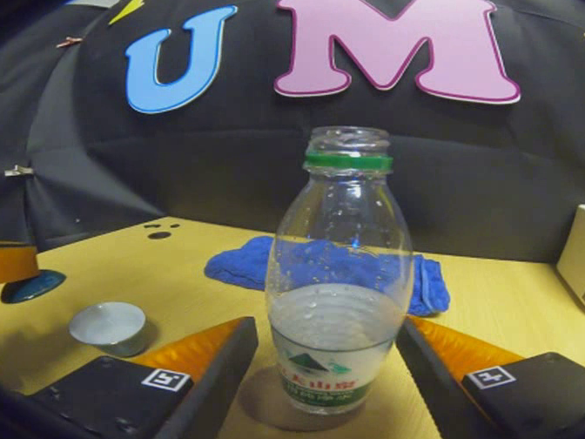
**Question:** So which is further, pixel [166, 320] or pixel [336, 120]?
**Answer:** Pixel [336, 120].

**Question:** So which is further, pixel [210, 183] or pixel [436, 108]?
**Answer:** Pixel [210, 183].

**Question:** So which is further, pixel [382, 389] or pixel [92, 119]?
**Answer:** Pixel [92, 119].

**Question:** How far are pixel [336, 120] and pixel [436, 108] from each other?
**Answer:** 16.9 cm.

